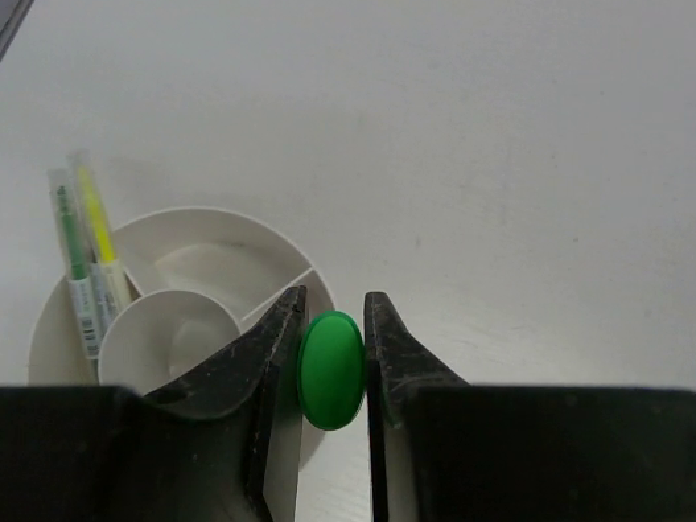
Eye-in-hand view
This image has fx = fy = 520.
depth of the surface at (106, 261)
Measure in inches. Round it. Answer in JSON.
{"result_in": 9}
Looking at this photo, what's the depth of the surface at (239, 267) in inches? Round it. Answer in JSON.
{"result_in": 13}
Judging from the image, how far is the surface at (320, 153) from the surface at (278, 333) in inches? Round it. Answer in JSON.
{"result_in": 11}
